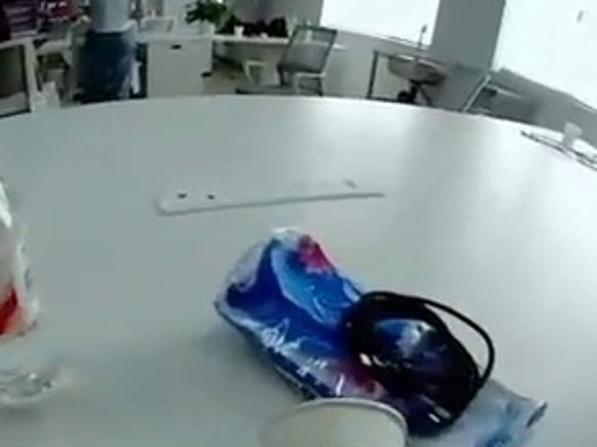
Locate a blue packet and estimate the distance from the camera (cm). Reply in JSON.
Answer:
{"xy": [294, 292], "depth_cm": 29.3}

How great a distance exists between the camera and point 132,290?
0.329 meters

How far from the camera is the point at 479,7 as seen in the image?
8.493 ft

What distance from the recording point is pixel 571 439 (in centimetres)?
24.0

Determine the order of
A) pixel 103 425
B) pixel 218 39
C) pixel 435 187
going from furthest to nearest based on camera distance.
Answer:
pixel 218 39
pixel 435 187
pixel 103 425

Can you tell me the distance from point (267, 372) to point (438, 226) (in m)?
0.326

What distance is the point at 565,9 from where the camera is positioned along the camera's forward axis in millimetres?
2088

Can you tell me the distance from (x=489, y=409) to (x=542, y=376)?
3.40 inches

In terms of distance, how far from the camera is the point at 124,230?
41.2 centimetres

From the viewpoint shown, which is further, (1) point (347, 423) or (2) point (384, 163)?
(2) point (384, 163)

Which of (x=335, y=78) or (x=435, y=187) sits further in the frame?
(x=335, y=78)

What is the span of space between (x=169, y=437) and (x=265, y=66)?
11.271ft

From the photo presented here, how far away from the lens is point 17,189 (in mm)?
481

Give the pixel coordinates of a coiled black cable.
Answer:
[415,351]

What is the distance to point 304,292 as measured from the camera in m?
0.299

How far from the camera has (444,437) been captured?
22.9cm

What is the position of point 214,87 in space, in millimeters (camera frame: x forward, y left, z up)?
(3810, 753, 1273)

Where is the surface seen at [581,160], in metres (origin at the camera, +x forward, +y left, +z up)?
(1.232, -0.944, 0.255)

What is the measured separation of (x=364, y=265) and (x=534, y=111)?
2561mm
